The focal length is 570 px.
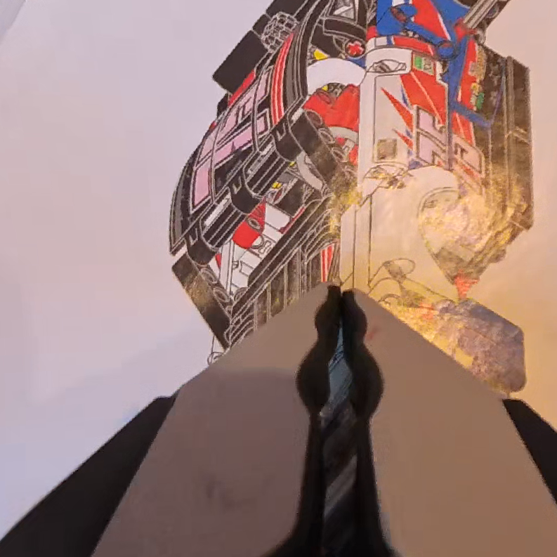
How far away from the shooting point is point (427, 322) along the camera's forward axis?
0.147 meters

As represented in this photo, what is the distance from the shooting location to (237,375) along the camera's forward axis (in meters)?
0.101

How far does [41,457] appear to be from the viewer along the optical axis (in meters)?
0.143

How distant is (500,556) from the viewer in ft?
0.207

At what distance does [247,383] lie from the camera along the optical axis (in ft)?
0.322

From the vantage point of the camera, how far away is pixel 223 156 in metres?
0.158

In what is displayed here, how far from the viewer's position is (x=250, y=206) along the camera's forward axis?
15.5 centimetres

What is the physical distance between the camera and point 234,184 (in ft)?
0.513

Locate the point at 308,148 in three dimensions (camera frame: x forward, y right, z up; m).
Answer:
(0.157, 0.010, 0.033)

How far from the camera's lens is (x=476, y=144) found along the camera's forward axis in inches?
6.07
